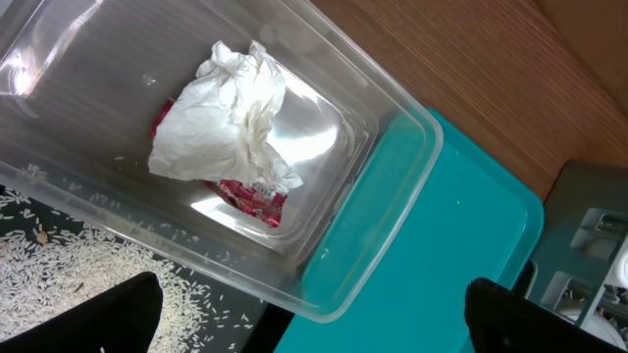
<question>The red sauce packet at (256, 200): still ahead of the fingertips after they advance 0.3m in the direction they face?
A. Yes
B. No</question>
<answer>B.</answer>
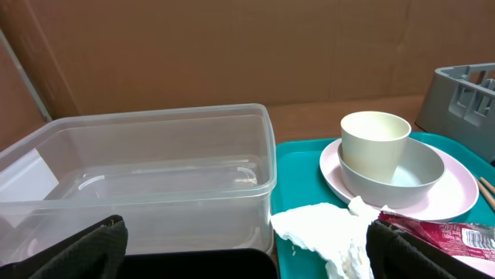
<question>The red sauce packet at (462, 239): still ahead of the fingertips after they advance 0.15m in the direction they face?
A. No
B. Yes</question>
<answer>A.</answer>
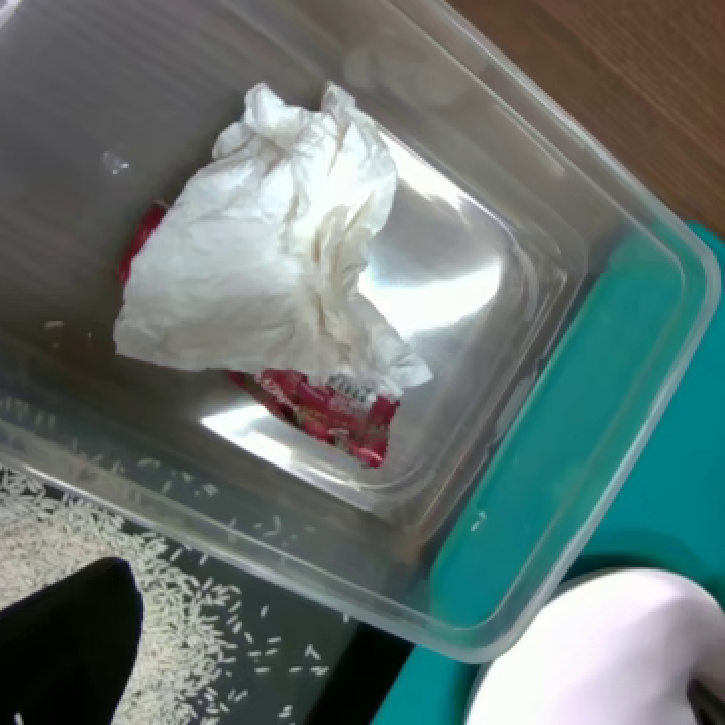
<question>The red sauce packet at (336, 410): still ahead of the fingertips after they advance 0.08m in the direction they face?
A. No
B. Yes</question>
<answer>B.</answer>
